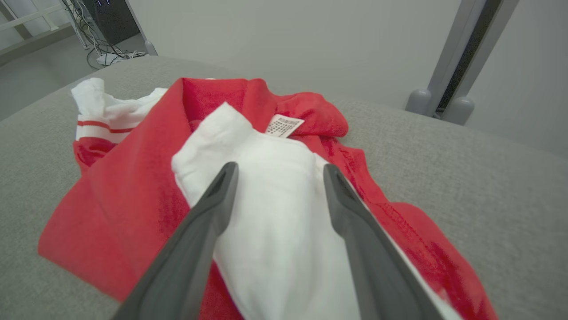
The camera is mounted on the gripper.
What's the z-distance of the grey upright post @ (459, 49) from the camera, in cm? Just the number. 37.7
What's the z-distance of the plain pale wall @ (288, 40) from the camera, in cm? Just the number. 53.5
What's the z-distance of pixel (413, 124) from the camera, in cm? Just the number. 21.9
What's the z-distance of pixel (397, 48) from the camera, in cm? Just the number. 42.3
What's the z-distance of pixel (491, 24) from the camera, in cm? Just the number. 33.2
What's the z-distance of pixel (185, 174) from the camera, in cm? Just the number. 10.2
